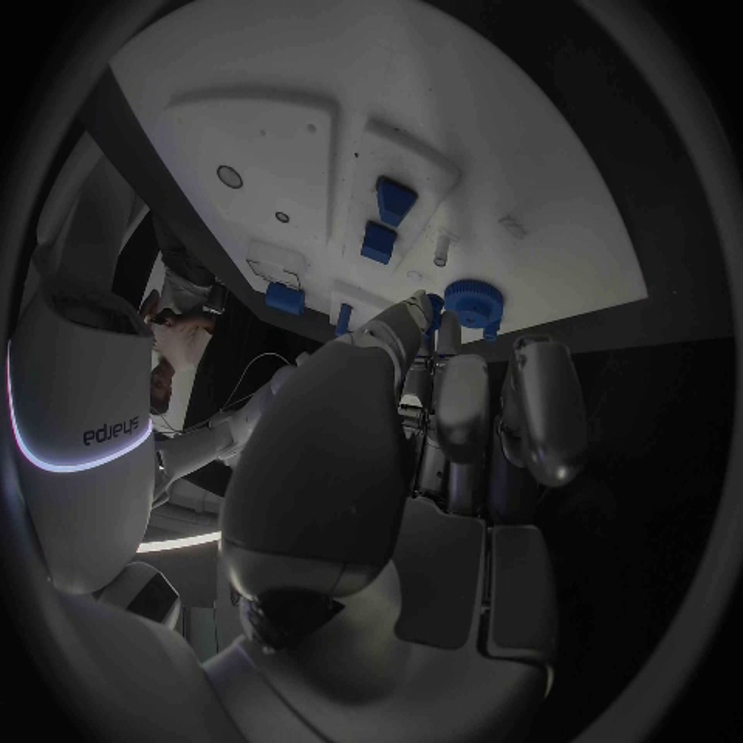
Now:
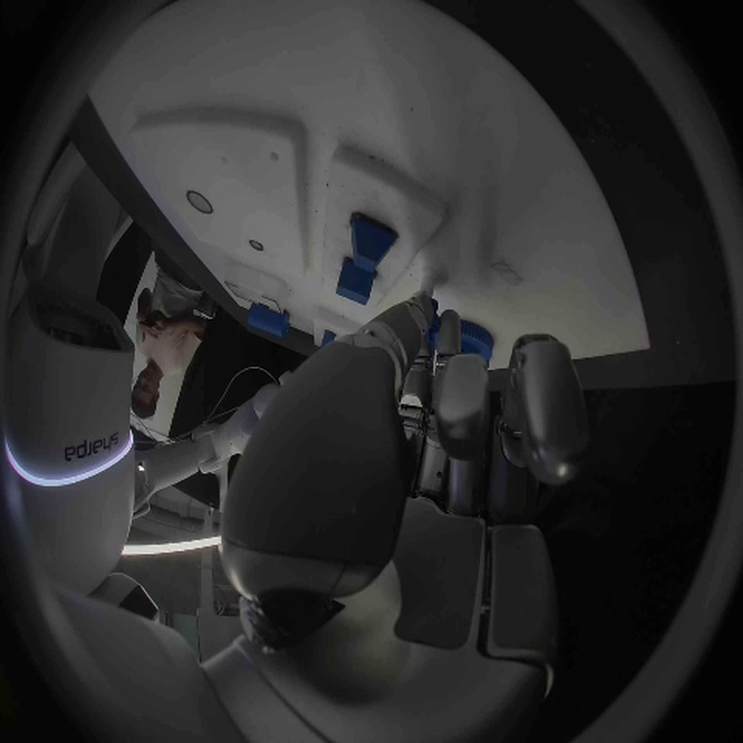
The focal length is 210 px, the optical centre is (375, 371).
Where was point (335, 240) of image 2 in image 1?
[360, 204]
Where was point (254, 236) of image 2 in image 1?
[281, 207]
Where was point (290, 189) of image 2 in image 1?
[322, 158]
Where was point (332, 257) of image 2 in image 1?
[356, 221]
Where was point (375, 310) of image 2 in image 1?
[392, 278]
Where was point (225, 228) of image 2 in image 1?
[252, 202]
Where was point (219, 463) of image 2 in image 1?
[236, 449]
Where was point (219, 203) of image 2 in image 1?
[249, 177]
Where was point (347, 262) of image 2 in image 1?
[370, 225]
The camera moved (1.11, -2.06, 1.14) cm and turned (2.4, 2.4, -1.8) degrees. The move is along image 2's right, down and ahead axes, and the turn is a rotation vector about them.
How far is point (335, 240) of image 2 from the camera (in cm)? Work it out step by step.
Match in image 1: (360, 204)
Lens distortion: too large to triangulate
Depth ≈ 10.8 cm
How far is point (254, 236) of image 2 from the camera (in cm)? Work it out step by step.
Match in image 1: (281, 207)
Lens distortion: too large to triangulate
Depth ≈ 12.0 cm
